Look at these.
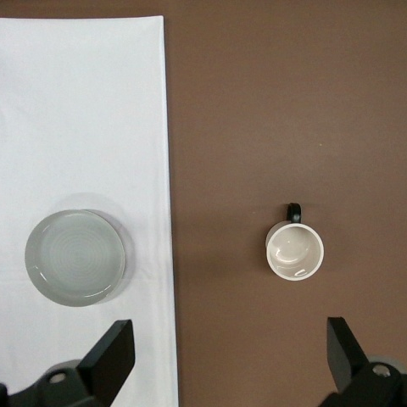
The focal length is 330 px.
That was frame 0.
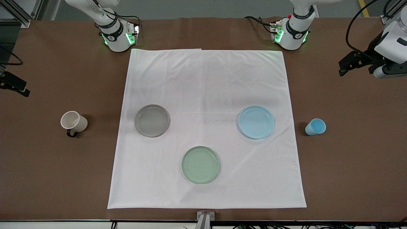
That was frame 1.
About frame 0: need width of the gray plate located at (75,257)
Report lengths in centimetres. 18.5 cm
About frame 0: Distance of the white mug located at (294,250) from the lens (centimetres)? 61.7 cm
